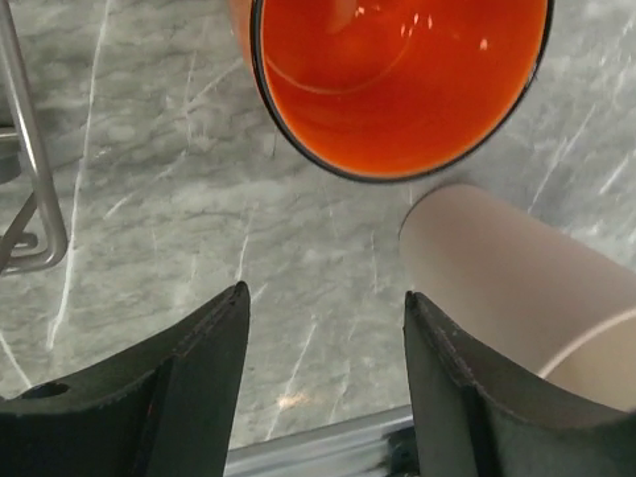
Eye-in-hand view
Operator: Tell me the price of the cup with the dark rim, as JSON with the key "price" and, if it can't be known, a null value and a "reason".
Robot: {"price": null, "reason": "The photo doesn't show what the cup cost."}
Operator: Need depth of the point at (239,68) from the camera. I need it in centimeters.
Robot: Approximately 21.5 cm.
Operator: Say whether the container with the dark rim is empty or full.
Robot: It looks empty.
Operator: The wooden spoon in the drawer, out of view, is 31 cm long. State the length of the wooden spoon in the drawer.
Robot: 31 cm
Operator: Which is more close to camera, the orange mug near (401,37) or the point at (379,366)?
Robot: That's the orange mug near (401,37).
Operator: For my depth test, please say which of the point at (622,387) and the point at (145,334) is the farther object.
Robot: That would be the point at (145,334).
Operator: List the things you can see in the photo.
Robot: There is an orange cup with a dark rim, a pale pinkish-beige cup, part of a metal wire rack and two dark gripper fingers, over a grey marbled surface.
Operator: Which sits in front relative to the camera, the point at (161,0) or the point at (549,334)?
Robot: The point at (549,334) is the nearer one.
